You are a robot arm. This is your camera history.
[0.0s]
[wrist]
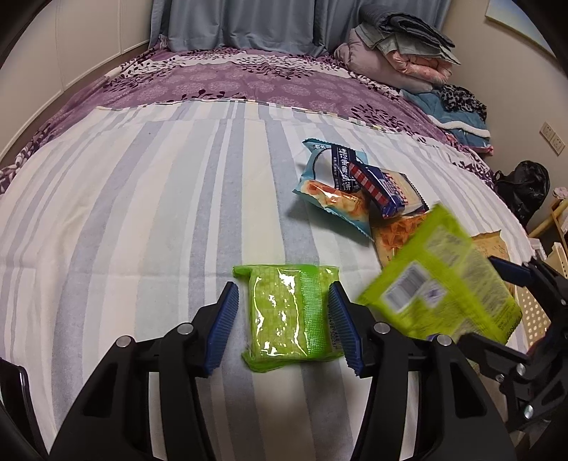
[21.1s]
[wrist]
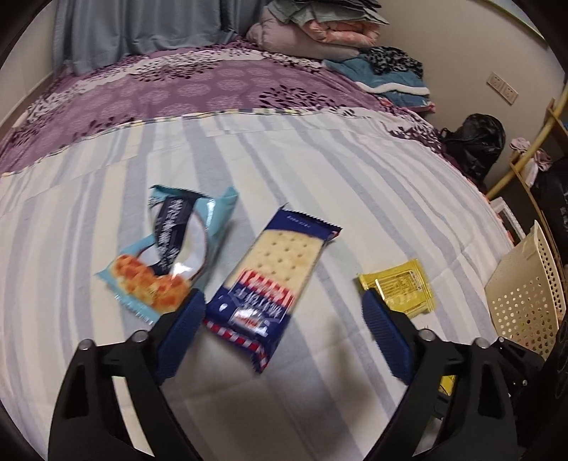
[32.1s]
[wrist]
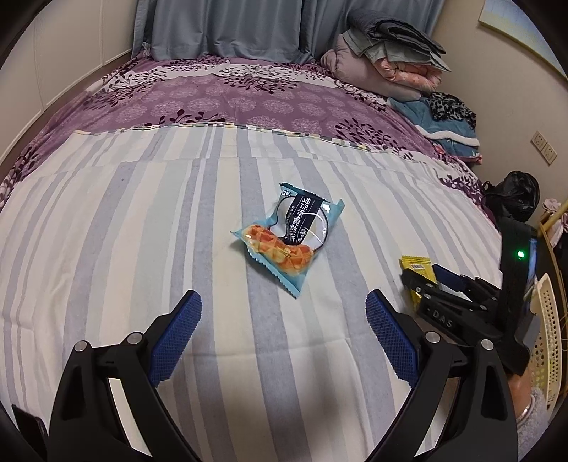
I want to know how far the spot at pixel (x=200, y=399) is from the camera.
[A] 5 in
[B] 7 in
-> A
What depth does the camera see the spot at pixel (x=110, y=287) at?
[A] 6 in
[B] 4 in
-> A
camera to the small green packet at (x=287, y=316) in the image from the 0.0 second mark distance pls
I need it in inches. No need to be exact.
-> 5 in
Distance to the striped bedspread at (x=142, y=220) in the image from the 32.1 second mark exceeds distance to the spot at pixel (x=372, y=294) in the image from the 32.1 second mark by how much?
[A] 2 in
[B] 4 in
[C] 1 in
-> B
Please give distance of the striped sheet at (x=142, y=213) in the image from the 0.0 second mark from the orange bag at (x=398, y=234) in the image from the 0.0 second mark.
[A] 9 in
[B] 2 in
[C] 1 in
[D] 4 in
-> A
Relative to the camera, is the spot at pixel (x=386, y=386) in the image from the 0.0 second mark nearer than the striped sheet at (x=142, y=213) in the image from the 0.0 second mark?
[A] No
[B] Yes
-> B
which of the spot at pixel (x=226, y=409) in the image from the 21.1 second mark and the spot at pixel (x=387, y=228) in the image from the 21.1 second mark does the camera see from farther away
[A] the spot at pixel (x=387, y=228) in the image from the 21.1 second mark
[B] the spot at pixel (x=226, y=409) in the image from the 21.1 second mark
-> A
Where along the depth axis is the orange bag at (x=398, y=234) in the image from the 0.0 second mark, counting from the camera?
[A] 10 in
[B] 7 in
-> B
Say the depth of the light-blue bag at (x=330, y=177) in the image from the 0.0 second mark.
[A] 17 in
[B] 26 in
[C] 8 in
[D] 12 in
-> C
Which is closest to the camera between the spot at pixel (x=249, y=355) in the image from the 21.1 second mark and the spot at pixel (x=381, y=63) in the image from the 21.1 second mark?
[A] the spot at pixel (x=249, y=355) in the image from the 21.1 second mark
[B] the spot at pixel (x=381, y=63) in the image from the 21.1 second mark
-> A
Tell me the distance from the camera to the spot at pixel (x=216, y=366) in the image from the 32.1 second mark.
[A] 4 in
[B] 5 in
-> B
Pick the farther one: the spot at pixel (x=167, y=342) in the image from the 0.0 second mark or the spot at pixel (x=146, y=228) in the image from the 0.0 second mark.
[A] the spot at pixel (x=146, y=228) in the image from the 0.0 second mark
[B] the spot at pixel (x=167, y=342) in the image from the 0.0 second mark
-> A
